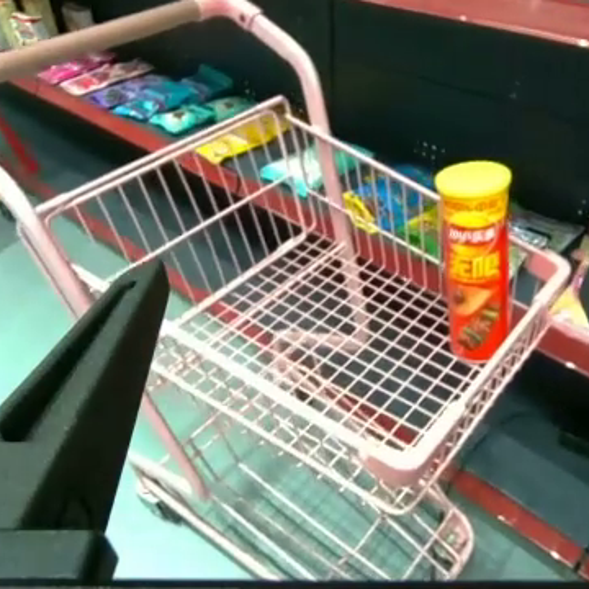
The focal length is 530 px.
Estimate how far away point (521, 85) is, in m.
0.905
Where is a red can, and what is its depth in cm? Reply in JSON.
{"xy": [473, 254], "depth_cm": 51.5}
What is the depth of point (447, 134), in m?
1.052
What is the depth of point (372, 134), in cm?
117.2
